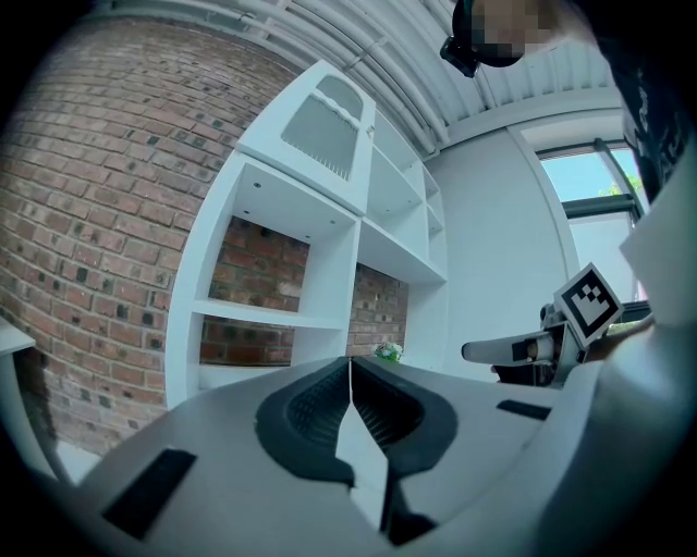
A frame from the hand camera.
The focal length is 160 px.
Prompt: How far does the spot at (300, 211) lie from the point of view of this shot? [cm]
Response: 34.9 cm

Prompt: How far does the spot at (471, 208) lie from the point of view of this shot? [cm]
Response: 96.5 cm

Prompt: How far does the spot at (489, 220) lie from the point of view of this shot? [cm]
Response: 85.4 cm

